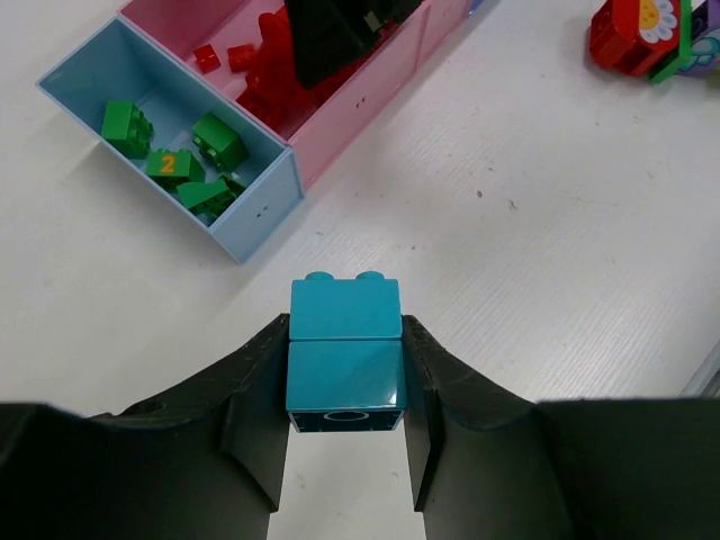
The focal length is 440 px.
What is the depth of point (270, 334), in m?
0.12
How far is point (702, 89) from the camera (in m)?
0.38
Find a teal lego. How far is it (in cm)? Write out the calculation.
Location: (331, 309)
Edges: (291, 307), (399, 305)
Apparent span = √((399 − 291)² + (307 − 305)²) = 108 px
Actual span ≈ 3.1 cm
Depth = focal length × actual span / apparent span = 440 × 3.1 / 108 = 12.6 cm
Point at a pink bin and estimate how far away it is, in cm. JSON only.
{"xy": [181, 25], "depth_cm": 35.1}
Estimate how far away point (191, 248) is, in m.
0.34
